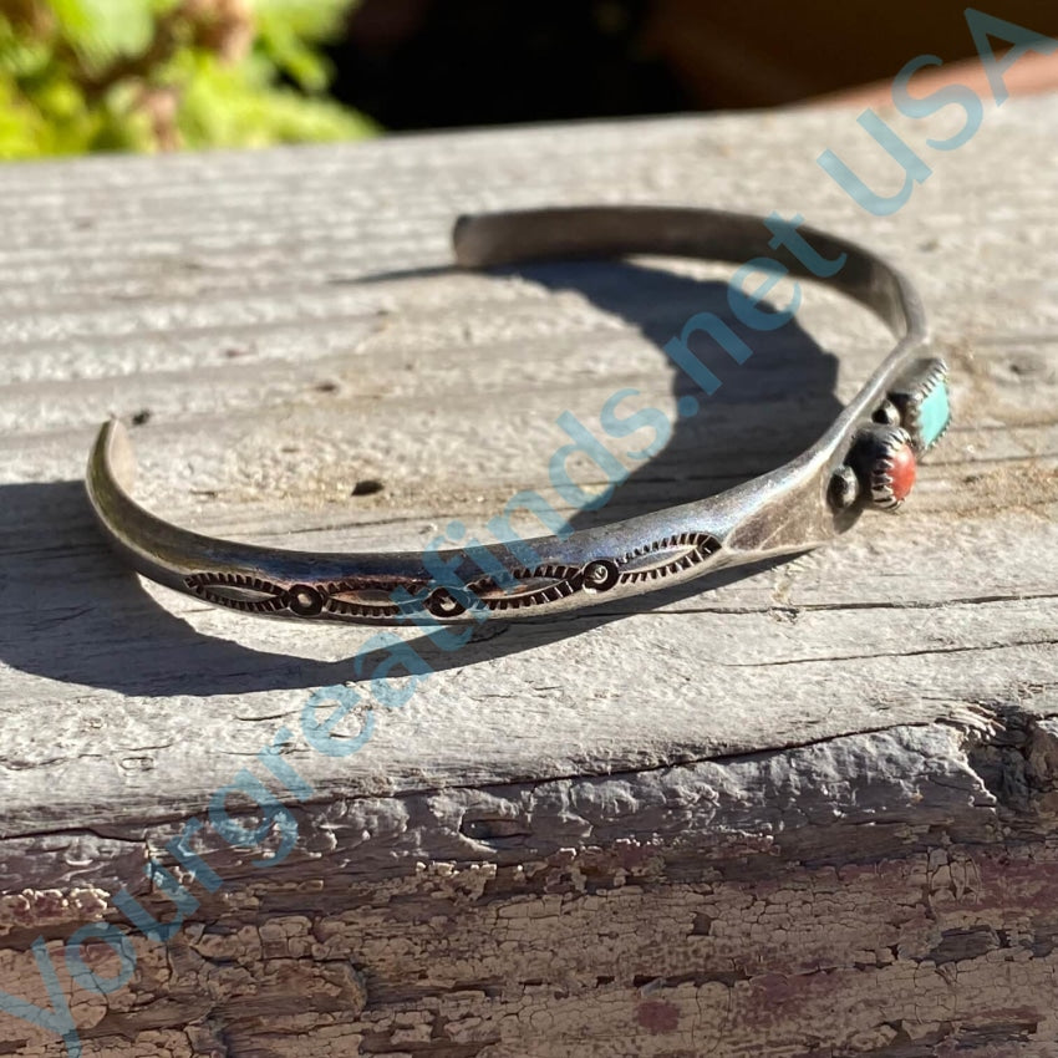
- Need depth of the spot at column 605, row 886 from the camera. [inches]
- The depth is 4.7 inches.
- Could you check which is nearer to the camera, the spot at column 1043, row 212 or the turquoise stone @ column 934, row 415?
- The turquoise stone @ column 934, row 415 is the nearer one.
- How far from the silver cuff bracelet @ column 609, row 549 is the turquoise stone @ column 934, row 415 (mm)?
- About 31 millimetres, straight-line.
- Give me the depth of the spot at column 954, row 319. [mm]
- That's 172 millimetres.
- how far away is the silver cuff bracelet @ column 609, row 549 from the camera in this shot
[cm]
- It's roughly 12.9 centimetres from the lens.
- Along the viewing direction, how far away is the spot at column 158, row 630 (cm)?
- Depth: 13.4 centimetres.
